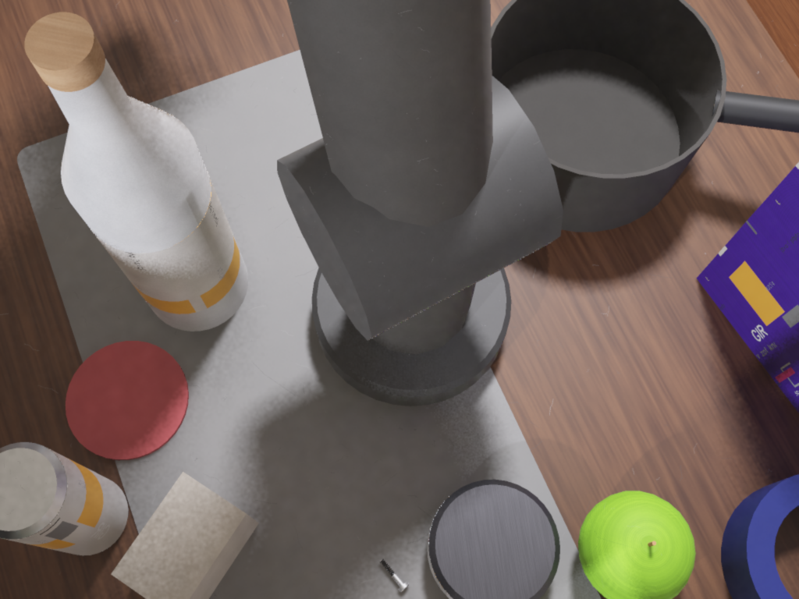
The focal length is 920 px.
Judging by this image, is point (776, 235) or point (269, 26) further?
point (269, 26)

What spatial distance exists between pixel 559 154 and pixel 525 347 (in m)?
0.160

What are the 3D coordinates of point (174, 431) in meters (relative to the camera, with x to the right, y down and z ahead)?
(-0.158, 0.093, 0.642)

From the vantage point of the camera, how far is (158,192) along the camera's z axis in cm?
48.7

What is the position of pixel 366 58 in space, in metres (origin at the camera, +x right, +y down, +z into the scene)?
(-0.013, -0.093, 0.351)

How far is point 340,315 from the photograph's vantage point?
639 mm

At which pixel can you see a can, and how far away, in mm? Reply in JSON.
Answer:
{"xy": [493, 543], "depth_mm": 588}

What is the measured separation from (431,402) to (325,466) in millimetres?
86

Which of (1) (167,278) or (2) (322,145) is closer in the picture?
(2) (322,145)

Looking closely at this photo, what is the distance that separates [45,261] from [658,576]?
486mm

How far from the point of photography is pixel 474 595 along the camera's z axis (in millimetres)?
578

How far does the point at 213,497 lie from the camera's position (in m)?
0.575

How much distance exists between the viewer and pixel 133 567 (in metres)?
0.560

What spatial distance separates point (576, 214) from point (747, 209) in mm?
145

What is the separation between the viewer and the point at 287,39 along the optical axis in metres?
0.757

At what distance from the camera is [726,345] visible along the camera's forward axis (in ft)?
2.206

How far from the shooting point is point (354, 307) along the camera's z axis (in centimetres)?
48.1

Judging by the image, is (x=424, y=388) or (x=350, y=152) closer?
(x=350, y=152)
